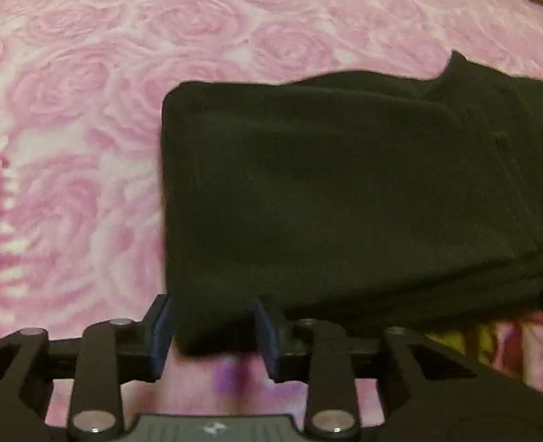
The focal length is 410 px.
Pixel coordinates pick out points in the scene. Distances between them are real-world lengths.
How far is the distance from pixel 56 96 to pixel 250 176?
18.2 cm

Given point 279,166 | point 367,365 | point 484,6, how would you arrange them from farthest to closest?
point 484,6 → point 279,166 → point 367,365

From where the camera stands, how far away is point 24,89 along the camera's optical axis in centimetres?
29.6

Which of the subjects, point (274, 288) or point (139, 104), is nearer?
point (274, 288)

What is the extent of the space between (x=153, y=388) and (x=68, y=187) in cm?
14.1

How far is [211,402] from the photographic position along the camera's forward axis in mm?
188

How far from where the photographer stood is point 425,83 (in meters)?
0.331

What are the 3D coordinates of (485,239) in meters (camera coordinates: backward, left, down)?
(-0.260, -0.148, 0.012)

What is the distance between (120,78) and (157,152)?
0.322ft

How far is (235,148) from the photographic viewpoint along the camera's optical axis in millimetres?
259

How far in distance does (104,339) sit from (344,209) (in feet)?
0.602

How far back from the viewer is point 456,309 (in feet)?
0.750

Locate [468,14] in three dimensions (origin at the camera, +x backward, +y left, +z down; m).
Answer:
(-0.554, -0.327, -0.323)

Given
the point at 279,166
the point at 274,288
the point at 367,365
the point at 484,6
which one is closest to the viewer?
the point at 367,365

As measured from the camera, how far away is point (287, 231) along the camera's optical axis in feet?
0.761

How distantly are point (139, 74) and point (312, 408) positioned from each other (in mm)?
322

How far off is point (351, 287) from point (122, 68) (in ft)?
0.861

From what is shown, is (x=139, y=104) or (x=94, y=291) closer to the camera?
(x=94, y=291)

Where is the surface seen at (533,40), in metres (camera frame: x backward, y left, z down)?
(-0.570, -0.469, -0.306)

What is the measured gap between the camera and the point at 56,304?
20.1 cm

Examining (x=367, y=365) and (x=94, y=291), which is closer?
(x=367, y=365)

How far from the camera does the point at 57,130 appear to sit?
0.273 meters

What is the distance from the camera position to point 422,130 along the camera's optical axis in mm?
299
